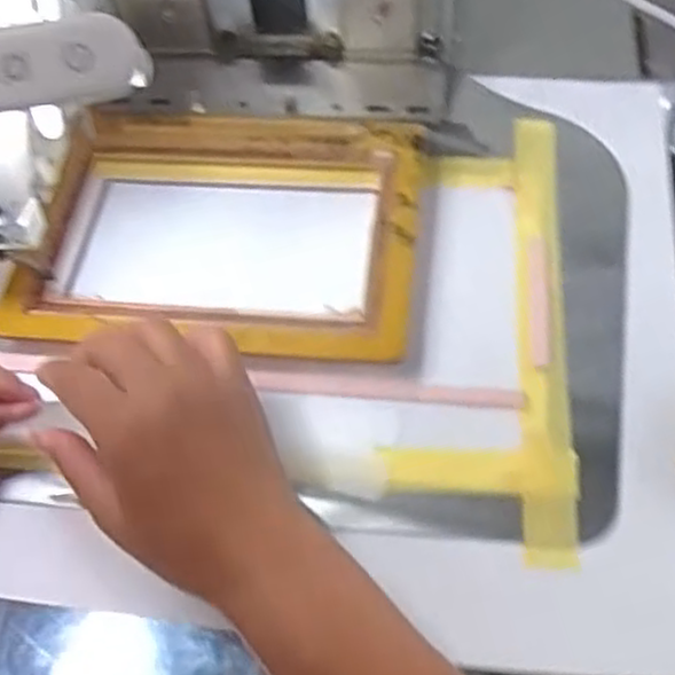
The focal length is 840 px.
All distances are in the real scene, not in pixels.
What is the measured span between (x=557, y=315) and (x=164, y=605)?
0.853 feet

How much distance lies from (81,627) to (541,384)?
254mm

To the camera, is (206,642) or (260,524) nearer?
(260,524)

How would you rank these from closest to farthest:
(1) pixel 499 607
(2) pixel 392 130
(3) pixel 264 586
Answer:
(3) pixel 264 586, (1) pixel 499 607, (2) pixel 392 130

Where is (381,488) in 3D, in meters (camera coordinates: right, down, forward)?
(0.021, 0.075, 0.417)

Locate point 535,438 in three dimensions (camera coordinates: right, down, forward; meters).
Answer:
(0.099, 0.051, 0.424)

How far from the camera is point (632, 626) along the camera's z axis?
0.37m

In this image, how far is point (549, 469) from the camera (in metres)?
0.41

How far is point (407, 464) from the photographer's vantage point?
423 millimetres

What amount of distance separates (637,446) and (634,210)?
0.16 meters

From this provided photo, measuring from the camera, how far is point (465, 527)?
40.3cm

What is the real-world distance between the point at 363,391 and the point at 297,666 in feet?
0.53

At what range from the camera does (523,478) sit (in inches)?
16.23

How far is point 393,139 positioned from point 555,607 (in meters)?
0.29

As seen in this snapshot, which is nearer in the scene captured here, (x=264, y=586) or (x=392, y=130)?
(x=264, y=586)

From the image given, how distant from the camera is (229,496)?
33.6 cm

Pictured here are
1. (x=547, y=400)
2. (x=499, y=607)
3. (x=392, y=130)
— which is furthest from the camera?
(x=392, y=130)

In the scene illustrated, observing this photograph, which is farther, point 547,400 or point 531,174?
point 531,174

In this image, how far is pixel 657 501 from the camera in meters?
0.40

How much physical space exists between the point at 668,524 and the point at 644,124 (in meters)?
0.27

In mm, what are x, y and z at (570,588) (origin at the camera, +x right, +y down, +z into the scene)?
(105, 113, 383)

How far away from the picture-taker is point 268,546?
1.106 feet

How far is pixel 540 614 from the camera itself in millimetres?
377
